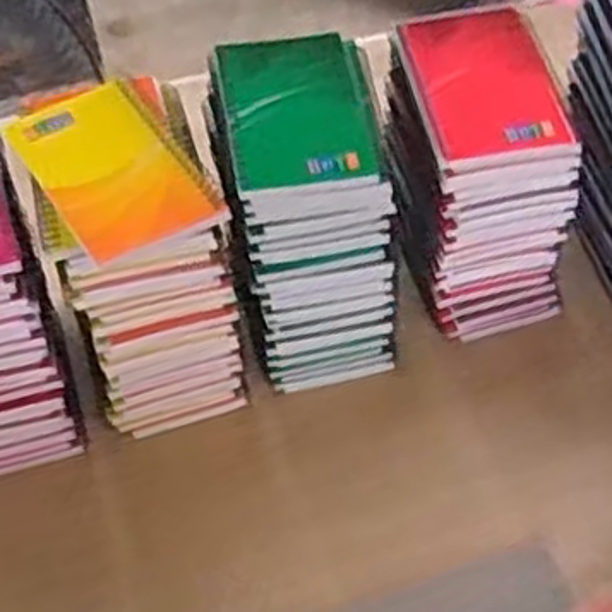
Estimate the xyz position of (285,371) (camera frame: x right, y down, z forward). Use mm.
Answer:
(-14, 47, 753)

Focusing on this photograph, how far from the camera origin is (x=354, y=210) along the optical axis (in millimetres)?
648

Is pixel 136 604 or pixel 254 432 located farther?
pixel 254 432

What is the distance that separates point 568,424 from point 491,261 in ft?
0.433

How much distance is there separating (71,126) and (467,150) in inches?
9.23

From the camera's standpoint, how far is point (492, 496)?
68.6 cm

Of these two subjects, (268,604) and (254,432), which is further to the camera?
(254,432)

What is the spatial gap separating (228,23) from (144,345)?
7.159ft

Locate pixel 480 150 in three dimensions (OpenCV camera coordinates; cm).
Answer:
(10.7, -9.4, 65.0)

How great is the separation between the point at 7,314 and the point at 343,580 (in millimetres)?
258

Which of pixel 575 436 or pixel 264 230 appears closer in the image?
pixel 264 230

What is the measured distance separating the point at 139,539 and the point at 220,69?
0.302 m

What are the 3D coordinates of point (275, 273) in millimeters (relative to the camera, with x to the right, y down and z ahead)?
(-18, -19, 674)

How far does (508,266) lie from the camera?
0.728m

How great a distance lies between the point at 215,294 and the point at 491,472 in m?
0.218

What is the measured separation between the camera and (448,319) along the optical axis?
0.775 meters

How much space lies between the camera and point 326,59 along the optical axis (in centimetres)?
68.4

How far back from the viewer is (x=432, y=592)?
652 millimetres

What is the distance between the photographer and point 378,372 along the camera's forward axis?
0.757 meters

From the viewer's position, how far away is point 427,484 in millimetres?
694

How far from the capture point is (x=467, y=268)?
0.712 metres
